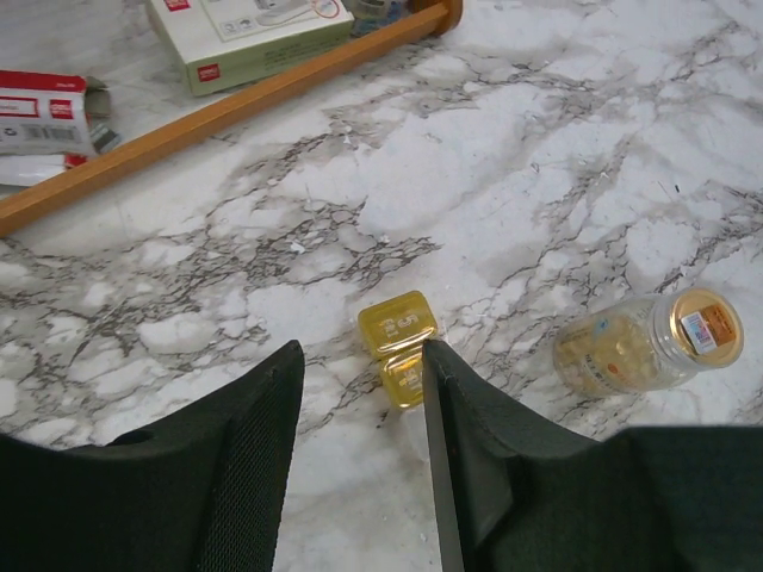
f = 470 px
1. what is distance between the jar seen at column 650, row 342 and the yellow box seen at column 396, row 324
About 12.6 centimetres, straight-line.
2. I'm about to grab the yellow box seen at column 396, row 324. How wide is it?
Around 2.7 centimetres across.
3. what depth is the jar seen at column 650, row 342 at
22.3 centimetres from the camera.
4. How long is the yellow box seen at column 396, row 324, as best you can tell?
4.1 centimetres, roughly.
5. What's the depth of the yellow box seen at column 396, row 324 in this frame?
Maybe 25.6 centimetres.
